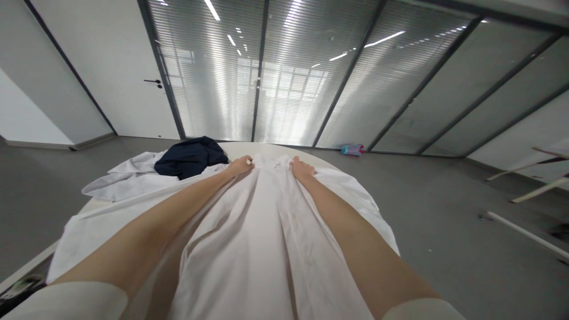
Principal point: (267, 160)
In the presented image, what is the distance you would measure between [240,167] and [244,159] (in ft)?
0.191

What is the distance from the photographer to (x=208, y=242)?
253 millimetres

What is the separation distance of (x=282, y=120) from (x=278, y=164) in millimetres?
6012

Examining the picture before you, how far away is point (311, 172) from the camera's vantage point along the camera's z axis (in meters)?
0.505

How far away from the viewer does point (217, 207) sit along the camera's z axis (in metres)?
0.314

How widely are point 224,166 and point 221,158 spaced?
0.053m

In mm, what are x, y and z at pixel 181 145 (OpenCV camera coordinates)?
(-352, -79, 574)

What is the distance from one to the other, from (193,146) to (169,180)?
22.2cm

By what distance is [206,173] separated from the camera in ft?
1.517

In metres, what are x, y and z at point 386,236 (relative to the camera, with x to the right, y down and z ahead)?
(0.267, 0.229, 0.318)

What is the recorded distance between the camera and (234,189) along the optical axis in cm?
37.7

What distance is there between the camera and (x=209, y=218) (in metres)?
0.282

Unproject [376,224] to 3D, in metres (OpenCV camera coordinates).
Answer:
(0.264, 0.205, 0.342)

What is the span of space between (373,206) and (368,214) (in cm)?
5.8

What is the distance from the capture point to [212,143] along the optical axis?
25.24 inches

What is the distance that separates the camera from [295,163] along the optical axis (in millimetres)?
528

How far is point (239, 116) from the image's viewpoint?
5.260m
